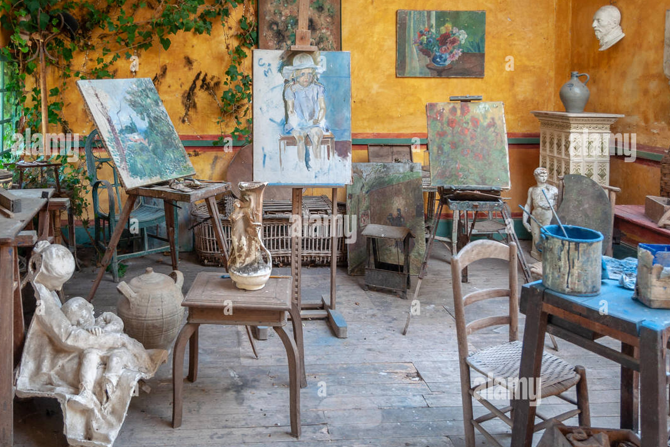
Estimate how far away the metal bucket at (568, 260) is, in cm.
250.2
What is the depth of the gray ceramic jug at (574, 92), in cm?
646.5
